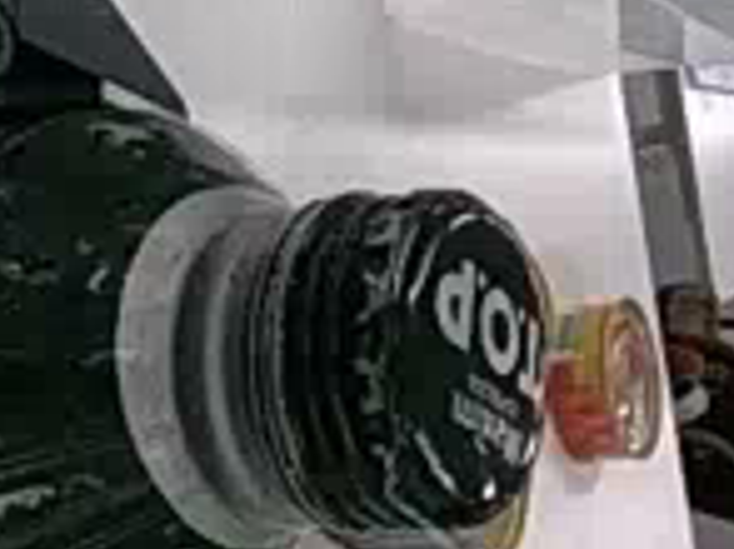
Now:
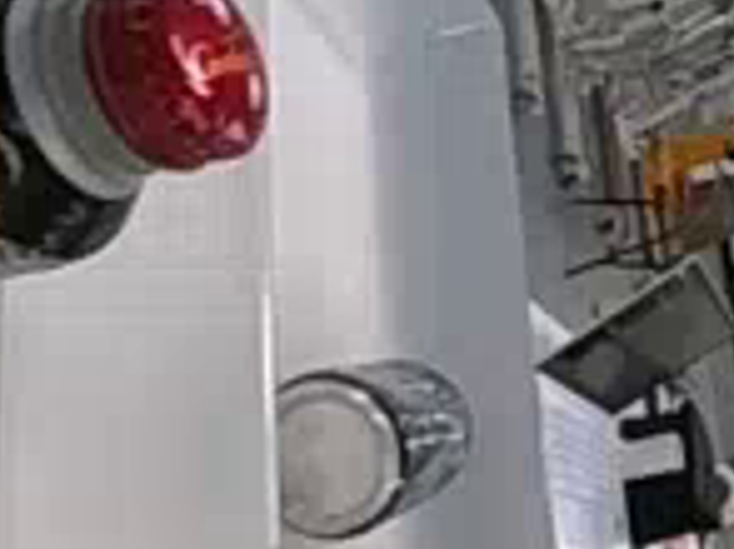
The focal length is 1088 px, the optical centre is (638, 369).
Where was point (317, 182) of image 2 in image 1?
out of view
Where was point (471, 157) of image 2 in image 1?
out of view
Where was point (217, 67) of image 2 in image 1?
out of view
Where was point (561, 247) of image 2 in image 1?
out of view
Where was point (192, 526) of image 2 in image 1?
out of view
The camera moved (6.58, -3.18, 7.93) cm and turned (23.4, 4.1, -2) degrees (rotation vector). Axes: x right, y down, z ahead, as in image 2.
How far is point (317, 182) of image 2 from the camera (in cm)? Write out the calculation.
In image 1: out of view, so can't triangulate
Depth by eye ~ 54.7 cm
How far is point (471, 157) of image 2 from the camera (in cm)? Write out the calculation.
In image 1: out of view, so can't triangulate
Depth by eye ~ 60.5 cm
